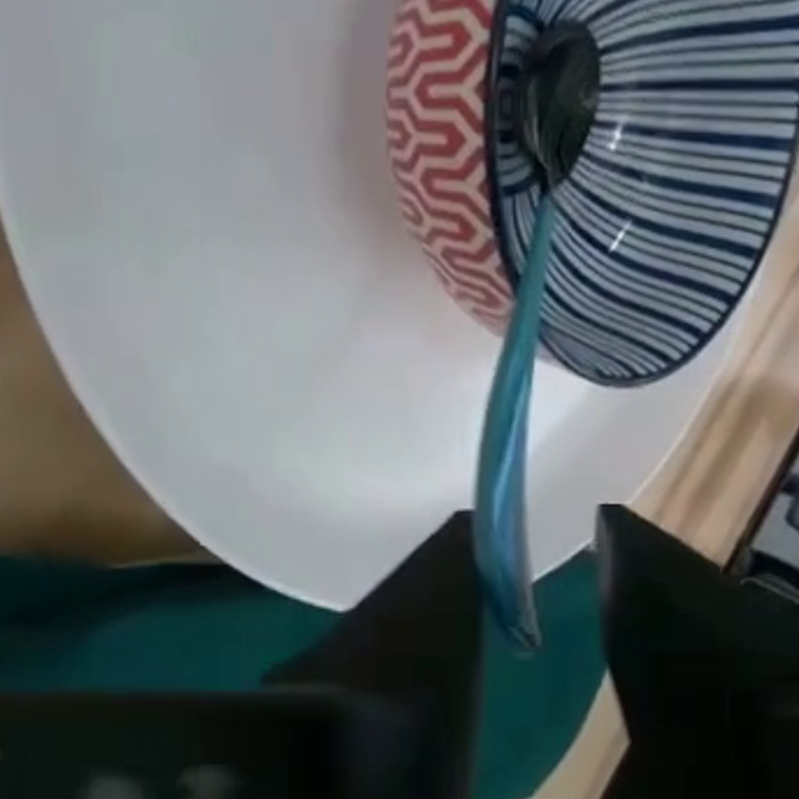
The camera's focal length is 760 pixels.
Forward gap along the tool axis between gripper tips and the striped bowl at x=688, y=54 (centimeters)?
Approximately 12.0 centimeters.
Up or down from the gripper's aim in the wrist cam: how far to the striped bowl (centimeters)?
The striped bowl is 7.6 centimeters up.
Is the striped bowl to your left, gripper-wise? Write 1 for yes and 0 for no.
0
